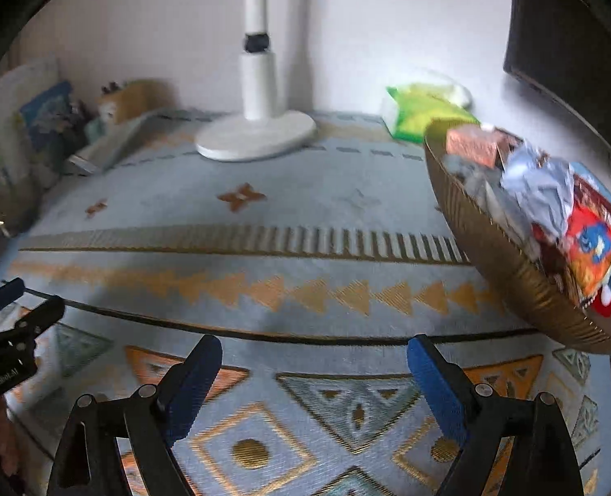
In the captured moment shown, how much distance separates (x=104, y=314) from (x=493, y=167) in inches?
11.65

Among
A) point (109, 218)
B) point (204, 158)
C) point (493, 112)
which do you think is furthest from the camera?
point (493, 112)

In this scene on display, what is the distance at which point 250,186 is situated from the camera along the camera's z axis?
0.738ft

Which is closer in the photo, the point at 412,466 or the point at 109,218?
the point at 412,466

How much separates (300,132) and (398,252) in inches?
7.39

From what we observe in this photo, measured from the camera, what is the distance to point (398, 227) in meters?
0.186

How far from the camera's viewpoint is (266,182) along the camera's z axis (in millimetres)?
228

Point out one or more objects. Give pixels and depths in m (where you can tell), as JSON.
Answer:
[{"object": "dark wall-mounted screen", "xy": [574, 52]}, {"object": "brown bowl", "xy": [510, 261], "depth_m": 0.085}]

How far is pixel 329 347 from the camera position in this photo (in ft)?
0.410

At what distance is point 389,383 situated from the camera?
0.110 meters

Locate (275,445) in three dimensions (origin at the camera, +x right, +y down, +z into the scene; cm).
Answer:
(-1.5, 9.1, 9.0)

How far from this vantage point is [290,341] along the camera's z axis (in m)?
0.128

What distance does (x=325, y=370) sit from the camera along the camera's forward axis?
11.6 centimetres

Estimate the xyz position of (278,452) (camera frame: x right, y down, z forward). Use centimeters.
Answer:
(-1.3, 9.4, 8.7)

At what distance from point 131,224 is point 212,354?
0.580 feet

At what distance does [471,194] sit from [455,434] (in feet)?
0.384

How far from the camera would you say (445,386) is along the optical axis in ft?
0.218

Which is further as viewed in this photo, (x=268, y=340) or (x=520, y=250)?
(x=268, y=340)
